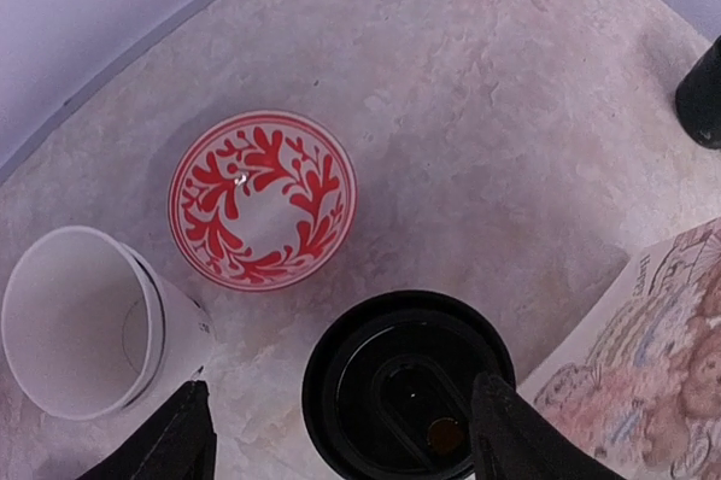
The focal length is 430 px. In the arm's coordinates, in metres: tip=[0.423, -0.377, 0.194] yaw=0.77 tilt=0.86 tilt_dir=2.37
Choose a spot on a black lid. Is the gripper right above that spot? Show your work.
Black lid: at (392, 370)
Spot straight below the gripper: (346, 388)
Gap right in the picture ≈ 0.018 m
Gap up in the picture ≈ 0.007 m
Picture right, in the arm's axes = (cos(yaw), sin(yaw)) = (cos(0.77), sin(0.77)) = (0.718, 0.696)
Picture up, in the arm's axes = (-sin(yaw), cos(yaw)) = (-0.696, 0.718)
Move = gap right × picture right + gap up × picture up = 0.018 × (0.718, 0.696) + 0.007 × (-0.696, 0.718) = (0.008, 0.018) m
Goal = tip + move = (0.423, -0.377) + (0.008, 0.018) = (0.431, -0.359) m
Length of the move = √(0.008² + 0.018²) = 0.01970 m
Lined up (within 0.02 m)? 0.01970 < 0.02, so yes
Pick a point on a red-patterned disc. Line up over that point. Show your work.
Red-patterned disc: at (264, 189)
Spot straight below the gripper: (346, 388)
Gap right in the picture ≈ -0.056 m
Gap up in the picture ≈ 0.129 m
Picture right, in the arm's axes = (cos(yaw), sin(yaw)) = (cos(0.77), sin(0.77)) = (0.718, 0.696)
Picture up, in the arm's axes = (-sin(yaw), cos(yaw)) = (-0.696, 0.718)
Move = gap right × picture right + gap up × picture up = -0.056 × (0.718, 0.696) + 0.129 × (-0.696, 0.718) = (-0.130, 0.054) m
Goal = tip + move = (0.423, -0.377) + (-0.130, 0.054) = (0.293, -0.323) m
Length of the move = √((-0.130)² + 0.054²) = 0.141 m
Lined up before moving (within 0.02 m)? 0.141 ≥ 0.02, so no
